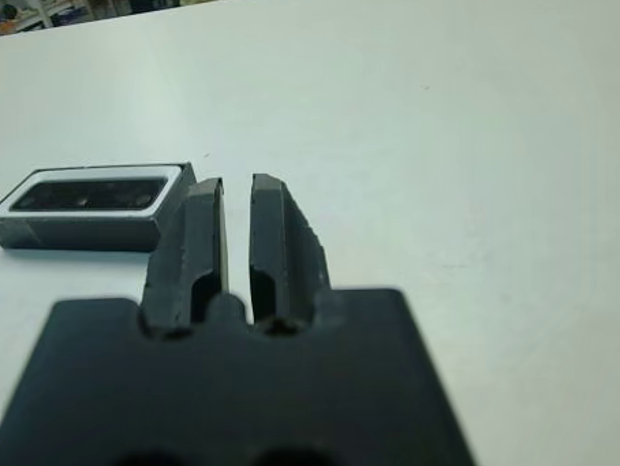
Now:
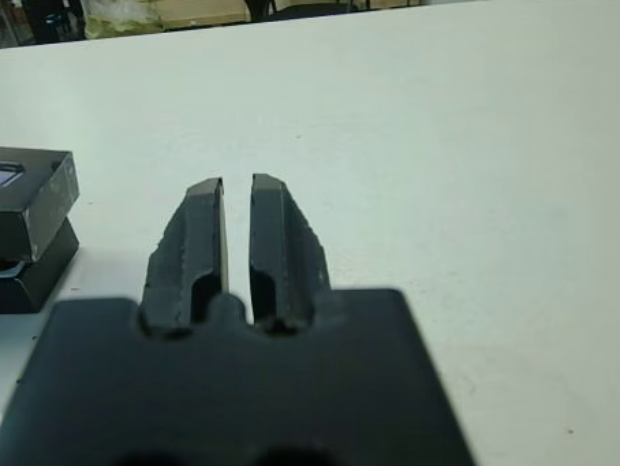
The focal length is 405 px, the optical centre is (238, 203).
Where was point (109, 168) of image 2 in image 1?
[223, 123]
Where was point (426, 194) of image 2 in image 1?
[596, 149]
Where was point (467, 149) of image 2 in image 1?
out of view
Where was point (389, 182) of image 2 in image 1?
[547, 135]
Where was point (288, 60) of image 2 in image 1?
[408, 10]
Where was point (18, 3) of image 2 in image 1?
out of view
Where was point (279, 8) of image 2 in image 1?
out of view
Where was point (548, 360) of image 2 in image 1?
out of view
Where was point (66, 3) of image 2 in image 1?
out of view
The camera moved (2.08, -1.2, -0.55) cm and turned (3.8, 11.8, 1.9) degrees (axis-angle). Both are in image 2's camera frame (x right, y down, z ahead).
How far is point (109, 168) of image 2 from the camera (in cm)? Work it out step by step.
In image 1: (223, 123)
Lens distortion: small
Without the rotation = (223, 123) rotated by (-3.8, -11.8, -1.9) degrees = (136, 151)
Shift in x = 136 - 109 = 27 px
Pixels from centre = 136 - 238 = -102 px
Depth = (focal length × move right - pixels from centre × move ahead) / shift = (405 × 2.08 - (-102) × (-0.55)) / 27 = (842.4 - 56.1) / 27 = 786.3 / 27 = 29.1 cm
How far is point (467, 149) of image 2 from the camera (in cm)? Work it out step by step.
In image 1: out of view, so can't triangulate
Depth ≈ 25.7 cm
